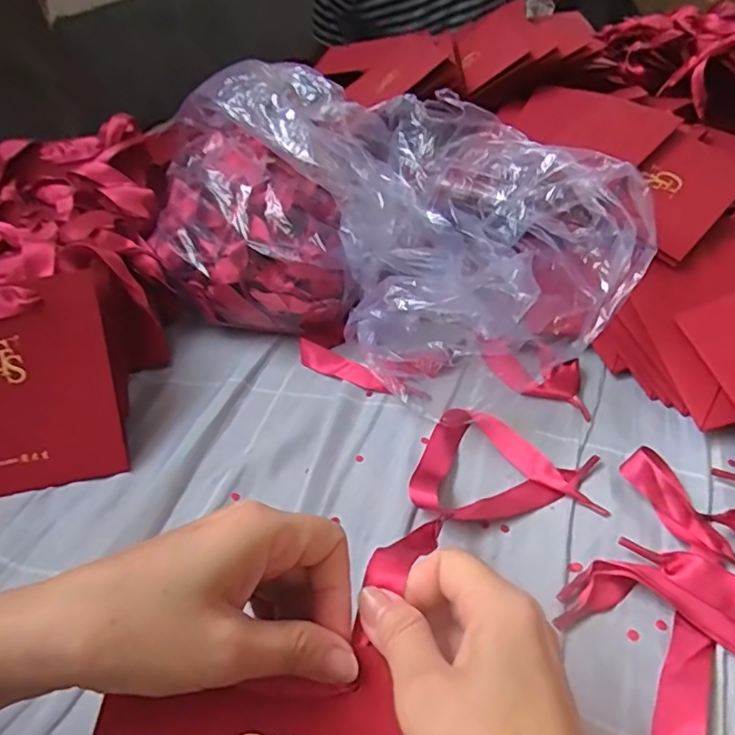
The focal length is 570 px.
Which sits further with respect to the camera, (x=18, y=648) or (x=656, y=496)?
(x=656, y=496)

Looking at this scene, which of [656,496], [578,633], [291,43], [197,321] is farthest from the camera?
[291,43]

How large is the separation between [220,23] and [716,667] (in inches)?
53.51

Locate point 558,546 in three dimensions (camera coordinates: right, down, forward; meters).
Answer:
(0.108, 0.101, 0.324)

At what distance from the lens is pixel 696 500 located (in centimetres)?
33.6

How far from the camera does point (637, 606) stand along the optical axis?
0.295 metres

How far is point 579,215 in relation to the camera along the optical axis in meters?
0.423

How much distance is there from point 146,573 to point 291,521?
54 mm

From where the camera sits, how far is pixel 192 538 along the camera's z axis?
0.661 ft

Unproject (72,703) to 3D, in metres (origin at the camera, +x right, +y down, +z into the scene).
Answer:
(-0.143, 0.163, 0.275)

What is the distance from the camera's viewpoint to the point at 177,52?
108.1 centimetres

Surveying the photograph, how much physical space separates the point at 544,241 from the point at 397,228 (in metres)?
0.112

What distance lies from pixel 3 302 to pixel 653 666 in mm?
430

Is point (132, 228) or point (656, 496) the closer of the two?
point (656, 496)

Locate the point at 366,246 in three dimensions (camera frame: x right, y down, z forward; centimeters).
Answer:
(-0.1, -9.3, 44.0)

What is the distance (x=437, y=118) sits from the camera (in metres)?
0.449

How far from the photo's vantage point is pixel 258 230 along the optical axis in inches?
17.99

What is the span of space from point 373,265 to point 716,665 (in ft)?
1.069

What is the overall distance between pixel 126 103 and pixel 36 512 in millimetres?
881

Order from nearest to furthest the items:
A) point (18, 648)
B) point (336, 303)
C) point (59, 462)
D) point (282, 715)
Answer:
point (18, 648), point (282, 715), point (59, 462), point (336, 303)

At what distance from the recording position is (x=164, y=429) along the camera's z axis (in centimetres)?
41.3

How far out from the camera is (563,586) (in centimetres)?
30.4

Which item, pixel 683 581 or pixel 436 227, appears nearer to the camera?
pixel 683 581
